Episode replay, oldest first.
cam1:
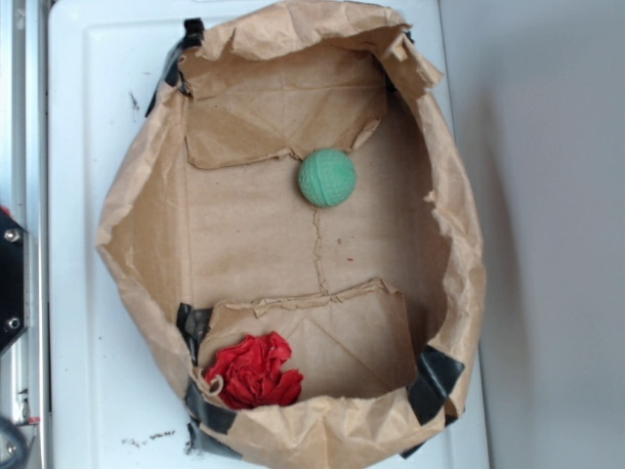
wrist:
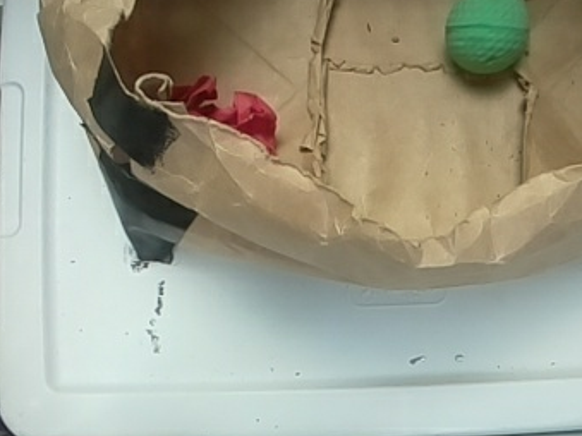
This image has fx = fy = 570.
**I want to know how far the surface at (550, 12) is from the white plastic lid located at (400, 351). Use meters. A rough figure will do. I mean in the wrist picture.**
0.19m.

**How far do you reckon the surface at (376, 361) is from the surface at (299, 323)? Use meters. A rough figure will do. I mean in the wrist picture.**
0.04m.

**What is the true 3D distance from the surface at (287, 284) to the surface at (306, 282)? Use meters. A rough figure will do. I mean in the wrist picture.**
0.01m.

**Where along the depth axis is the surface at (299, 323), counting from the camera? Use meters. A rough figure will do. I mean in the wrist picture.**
0.28m.

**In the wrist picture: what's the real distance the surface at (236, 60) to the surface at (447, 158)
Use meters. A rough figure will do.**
0.12m.

